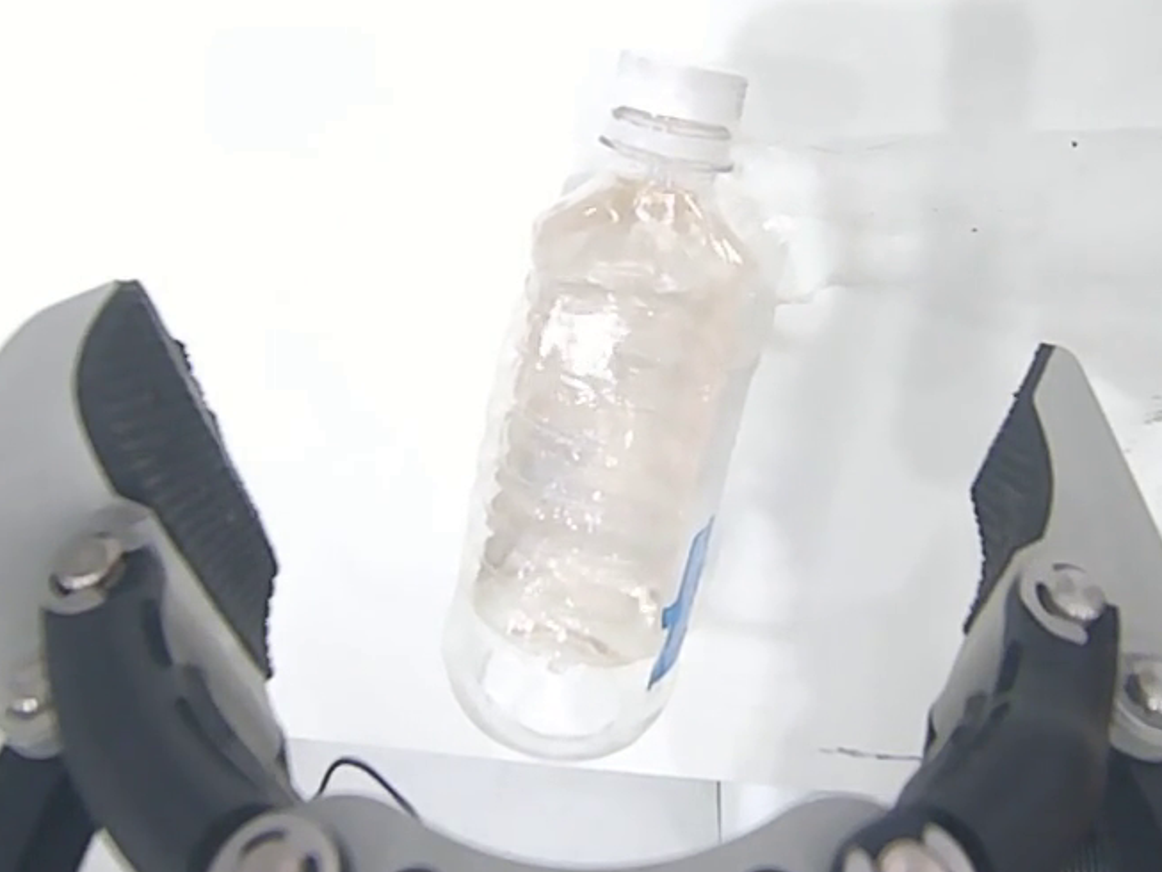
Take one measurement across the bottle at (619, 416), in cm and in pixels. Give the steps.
Real size ≈ 18.3 cm
Opposite edges: (544, 754), (697, 70)
Size in pixels = √((697 - 544)² + (754 - 70)²) = 701 px
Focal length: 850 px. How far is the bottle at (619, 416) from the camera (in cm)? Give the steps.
Distance from the camera = focal length · real size / size in pixels = 850 · 18.3 / 701 = 22.2 cm
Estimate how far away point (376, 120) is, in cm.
24.1
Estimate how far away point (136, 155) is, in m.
0.255
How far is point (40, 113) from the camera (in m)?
0.255
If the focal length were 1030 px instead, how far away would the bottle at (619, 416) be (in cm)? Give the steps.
Distance from the camera = focal length · real size / size in pixels = 1030 · 18.3 / 701 = 26.9 cm
